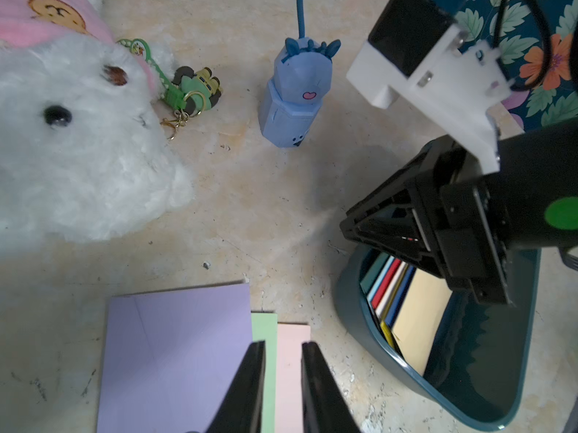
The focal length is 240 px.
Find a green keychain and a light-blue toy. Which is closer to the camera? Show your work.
Green keychain: pixel (190, 87), depth ~ 26.2 cm
Light-blue toy: pixel (295, 94), depth ~ 23.6 cm
Depths: 23.6 < 26.2
Answer: light-blue toy
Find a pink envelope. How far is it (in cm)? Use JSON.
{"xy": [291, 358], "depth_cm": 21.8}
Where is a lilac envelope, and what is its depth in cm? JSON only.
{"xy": [174, 355], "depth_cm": 19.5}
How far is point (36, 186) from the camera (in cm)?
12.8
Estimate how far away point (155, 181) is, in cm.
18.0
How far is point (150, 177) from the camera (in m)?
0.174
